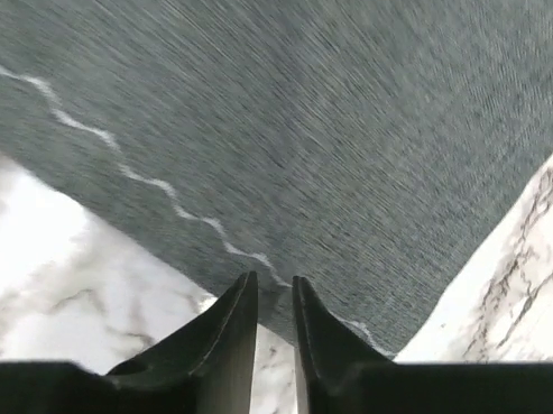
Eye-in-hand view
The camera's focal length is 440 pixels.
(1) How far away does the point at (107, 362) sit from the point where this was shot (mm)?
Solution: The point at (107, 362) sits 168 millimetres from the camera.
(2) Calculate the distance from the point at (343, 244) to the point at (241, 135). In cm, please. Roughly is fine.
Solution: The point at (241, 135) lies at a distance from the point at (343, 244) of about 5 centimetres.
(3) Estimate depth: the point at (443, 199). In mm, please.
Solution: Seen from the camera, the point at (443, 199) lies at a depth of 169 millimetres.
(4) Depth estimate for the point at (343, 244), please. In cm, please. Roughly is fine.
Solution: Measured from the camera, the point at (343, 244) is 16 centimetres away.
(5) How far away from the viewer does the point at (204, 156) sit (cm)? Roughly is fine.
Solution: From the viewpoint of this photo, the point at (204, 156) is 15 centimetres away.
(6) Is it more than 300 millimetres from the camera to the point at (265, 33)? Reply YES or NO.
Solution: NO
